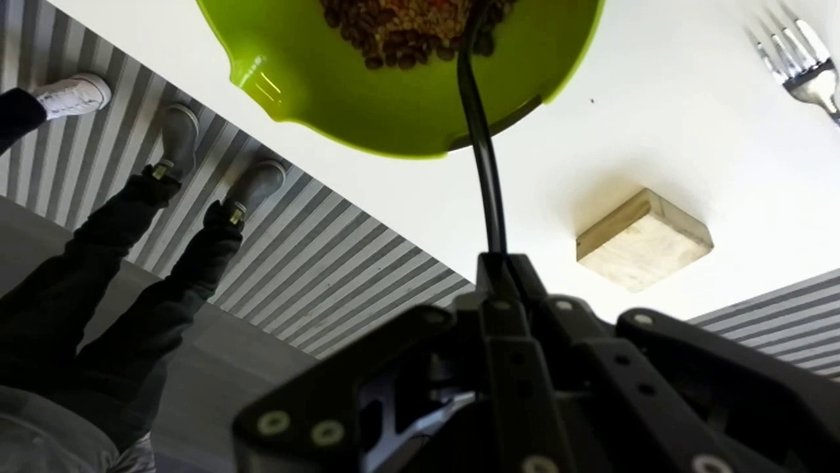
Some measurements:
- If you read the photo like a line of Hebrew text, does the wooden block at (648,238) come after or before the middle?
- Before.
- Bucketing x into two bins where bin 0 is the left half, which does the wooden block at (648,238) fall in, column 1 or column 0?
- Column 1.
